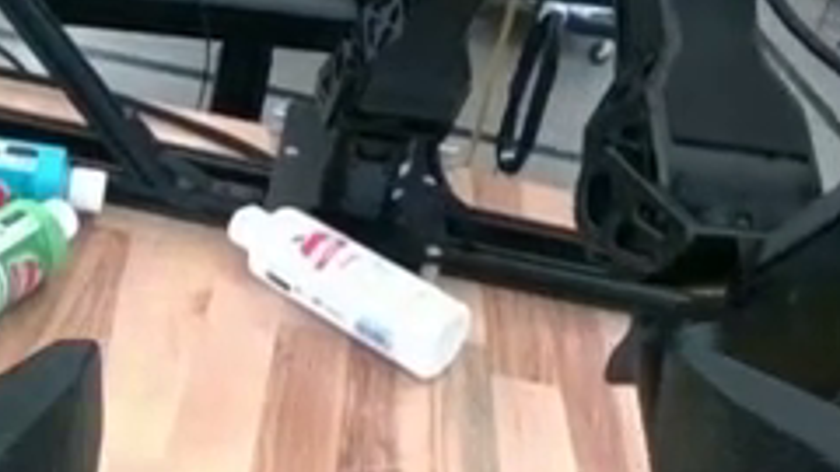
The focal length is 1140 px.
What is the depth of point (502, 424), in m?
0.645
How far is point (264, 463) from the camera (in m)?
0.581
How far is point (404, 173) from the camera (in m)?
0.765
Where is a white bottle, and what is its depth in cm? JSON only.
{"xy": [313, 263], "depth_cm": 68.7}
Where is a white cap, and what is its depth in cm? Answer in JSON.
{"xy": [85, 180], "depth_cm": 73.8}
